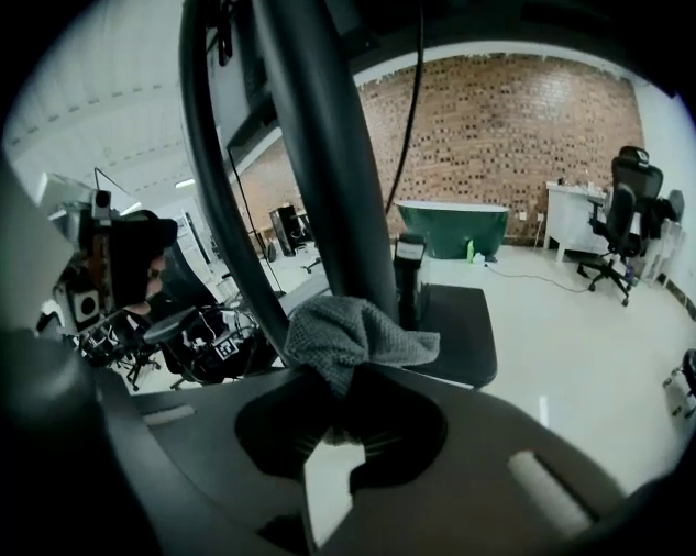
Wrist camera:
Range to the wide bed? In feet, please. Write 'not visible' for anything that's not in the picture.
not visible
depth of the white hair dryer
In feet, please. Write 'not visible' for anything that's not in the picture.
not visible
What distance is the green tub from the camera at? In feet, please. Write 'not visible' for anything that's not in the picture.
5.1ft.
